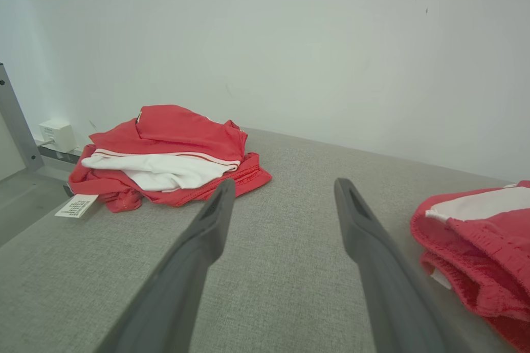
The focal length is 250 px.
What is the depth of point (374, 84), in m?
0.544
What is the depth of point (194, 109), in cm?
67.1
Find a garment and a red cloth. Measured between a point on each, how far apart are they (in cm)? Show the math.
Garment: pixel (521, 261), depth ~ 16.5 cm
Red cloth: pixel (171, 129), depth ~ 32.0 cm
Gap in the image plane ~ 33.3 cm
Depth gap = 32.0 - 16.5 = 15.5 cm
Total distance = sqrt(gap in the image plane**2 + depth gap**2) = sqrt(33.3**2 + 15.5**2) = 36.7 cm
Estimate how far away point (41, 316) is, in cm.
17.3
